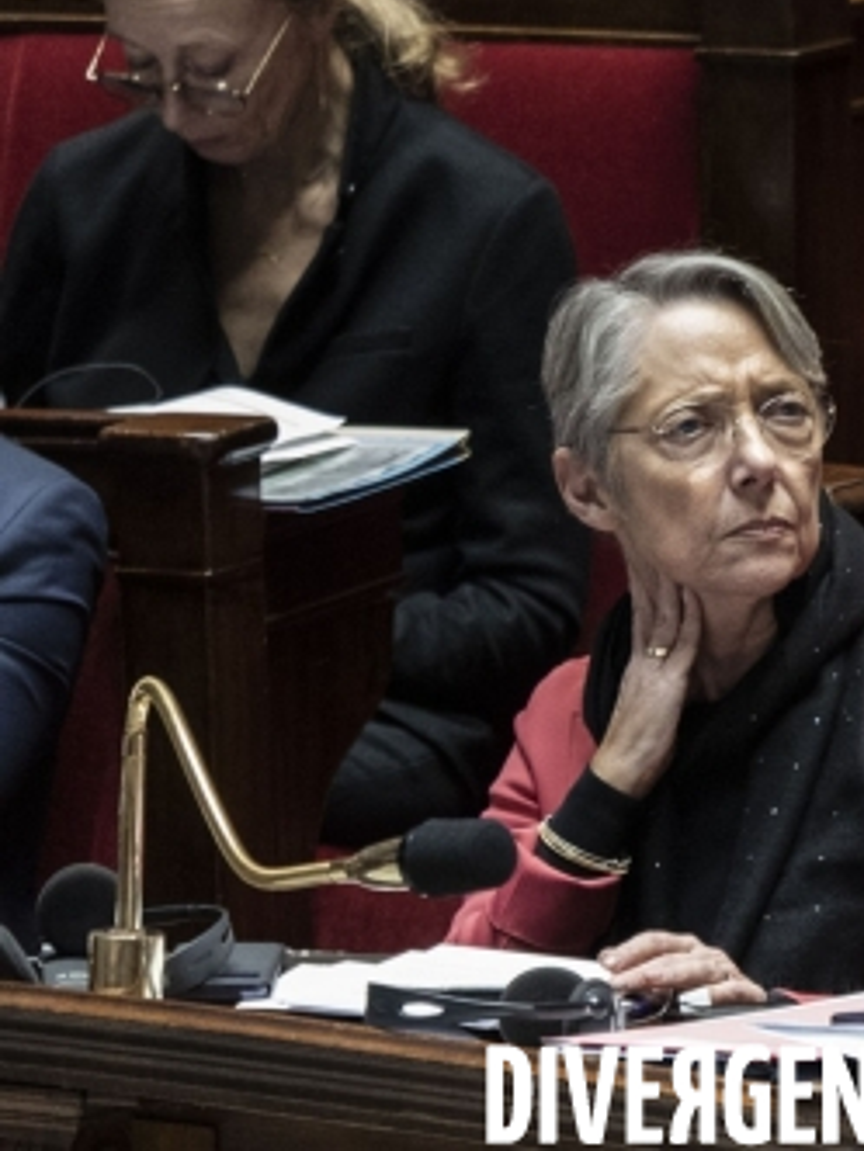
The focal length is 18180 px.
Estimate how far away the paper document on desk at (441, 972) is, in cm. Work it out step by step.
Edges: (241, 1009), (593, 961)
Real size across the view ≈ 25.4 cm
Apparent size = √((593 − 241)² + (1009 − 961)²) = 355 px
Distance = focal length × real size / apparent size = 18180 × 25.4 / 355 = 1300.8 cm
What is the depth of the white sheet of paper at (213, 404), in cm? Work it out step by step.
Edges: (109, 407), (345, 423)
Real size across the view ≈ 18.1 cm
Apparent size = √((345 − 109)² + (423 − 407)²) = 237 px
Distance = focal length × real size / apparent size = 18180 × 18.1 / 237 = 1388.4 cm
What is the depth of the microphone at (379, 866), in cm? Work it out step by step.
Edges: (119, 842), (516, 844)
Real size across the view ≈ 28.2 cm
Apparent size = √((516 − 119)² + (844 − 842)²) = 397 px
Distance = focal length × real size / apparent size = 18180 × 28.2 / 397 = 1291.4 cm
